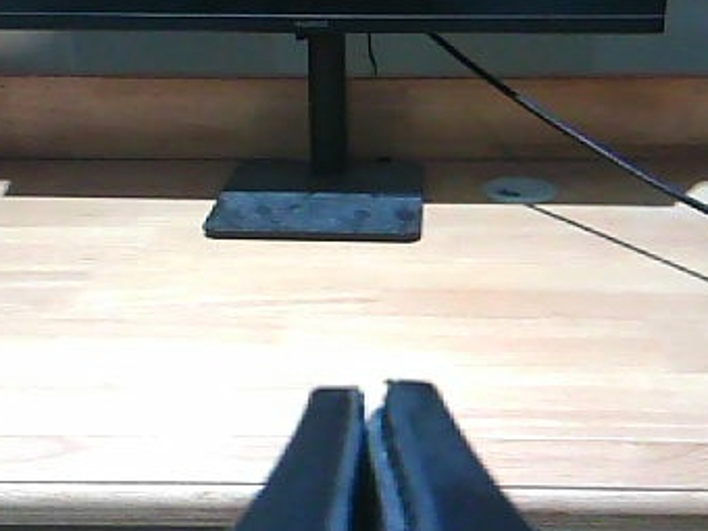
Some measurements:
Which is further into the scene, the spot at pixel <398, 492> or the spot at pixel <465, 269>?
The spot at pixel <465, 269>.

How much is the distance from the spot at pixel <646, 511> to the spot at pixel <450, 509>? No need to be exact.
45 cm.

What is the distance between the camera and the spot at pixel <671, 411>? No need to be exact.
58 cm.

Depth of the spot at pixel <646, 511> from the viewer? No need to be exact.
51 cm.

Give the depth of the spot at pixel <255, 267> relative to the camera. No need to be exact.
76 cm.

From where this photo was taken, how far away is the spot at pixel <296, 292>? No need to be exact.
72 cm.

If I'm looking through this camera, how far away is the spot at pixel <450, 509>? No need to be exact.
9 cm.

